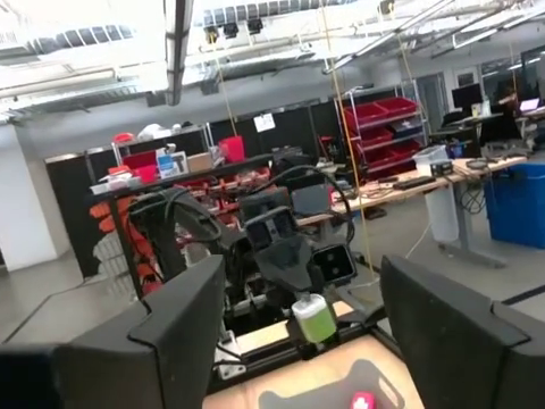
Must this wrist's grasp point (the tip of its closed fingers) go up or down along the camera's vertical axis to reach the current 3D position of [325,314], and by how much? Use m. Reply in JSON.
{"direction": "down", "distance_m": 0.097}

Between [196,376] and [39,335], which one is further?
[39,335]

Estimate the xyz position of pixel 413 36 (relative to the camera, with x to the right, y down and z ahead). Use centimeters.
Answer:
(210.3, -249.8, 545.1)

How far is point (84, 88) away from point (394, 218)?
428.6 centimetres

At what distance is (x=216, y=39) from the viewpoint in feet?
14.933

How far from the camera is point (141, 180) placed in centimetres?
250.6

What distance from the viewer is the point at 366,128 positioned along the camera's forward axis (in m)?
5.404

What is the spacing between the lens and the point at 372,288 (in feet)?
9.655

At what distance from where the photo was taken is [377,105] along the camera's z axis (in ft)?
17.887

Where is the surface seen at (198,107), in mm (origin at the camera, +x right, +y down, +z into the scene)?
(-1098, -1429, 5351)

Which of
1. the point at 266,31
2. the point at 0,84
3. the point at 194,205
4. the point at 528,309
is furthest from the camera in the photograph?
the point at 266,31

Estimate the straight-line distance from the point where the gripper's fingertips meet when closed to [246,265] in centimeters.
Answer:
43.6

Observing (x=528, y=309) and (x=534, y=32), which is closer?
(x=528, y=309)

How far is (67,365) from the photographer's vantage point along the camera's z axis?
1.41 inches

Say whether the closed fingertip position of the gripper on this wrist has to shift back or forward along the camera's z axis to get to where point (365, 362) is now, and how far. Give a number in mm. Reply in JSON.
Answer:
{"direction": "forward", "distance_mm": 485}

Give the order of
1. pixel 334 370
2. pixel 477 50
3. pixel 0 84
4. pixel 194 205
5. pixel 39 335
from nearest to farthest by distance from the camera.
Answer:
pixel 194 205
pixel 334 370
pixel 39 335
pixel 0 84
pixel 477 50

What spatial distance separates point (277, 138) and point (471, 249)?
3.045 metres

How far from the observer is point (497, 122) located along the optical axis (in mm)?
5053

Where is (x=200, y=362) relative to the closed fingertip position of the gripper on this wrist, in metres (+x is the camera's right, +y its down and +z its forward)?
(-0.024, 0.016, -0.030)

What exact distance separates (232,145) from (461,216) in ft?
6.579

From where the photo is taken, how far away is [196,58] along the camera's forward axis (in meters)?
4.705

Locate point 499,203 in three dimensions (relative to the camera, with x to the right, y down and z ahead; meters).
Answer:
(1.952, -0.006, 3.161)

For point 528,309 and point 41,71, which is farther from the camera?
point 41,71

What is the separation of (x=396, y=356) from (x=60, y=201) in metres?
4.817

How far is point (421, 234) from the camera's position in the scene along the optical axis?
3.918 meters

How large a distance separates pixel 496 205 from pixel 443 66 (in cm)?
330.1

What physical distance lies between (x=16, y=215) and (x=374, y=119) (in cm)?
531.5
